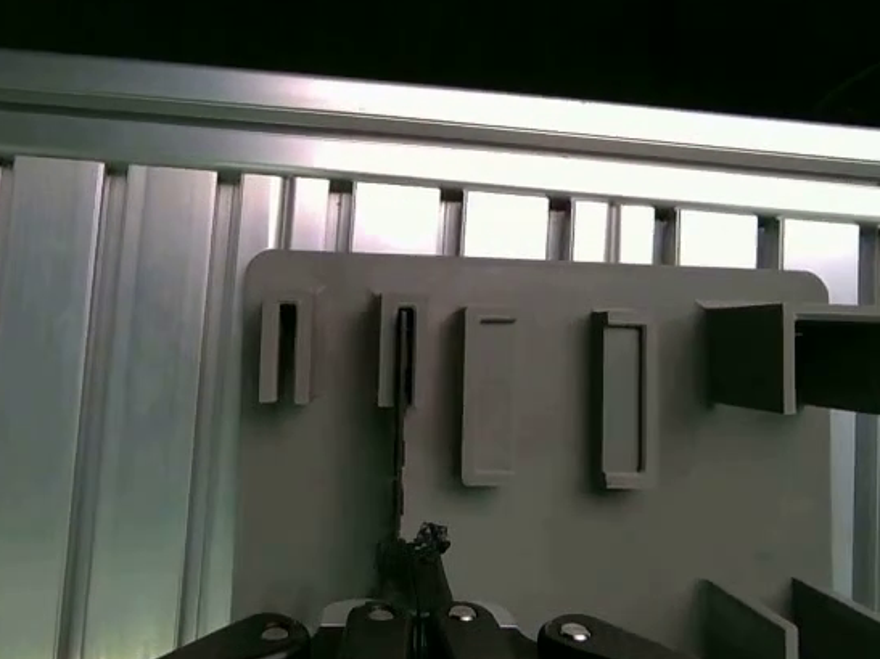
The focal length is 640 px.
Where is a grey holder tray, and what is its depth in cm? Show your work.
Location: (588, 478)
Edge pixels: (240, 449), (828, 473)
Span in the image = sqrt((828 - 240)^2 + (473 - 449)^2) = 588 px
True span: about 20.7 cm
Distance from the camera = focal length * true span / span in the image = 640 * 20.7 / 588 = 22.5 cm
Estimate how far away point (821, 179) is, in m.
0.238
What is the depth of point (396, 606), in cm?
11.9
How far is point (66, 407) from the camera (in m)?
0.216
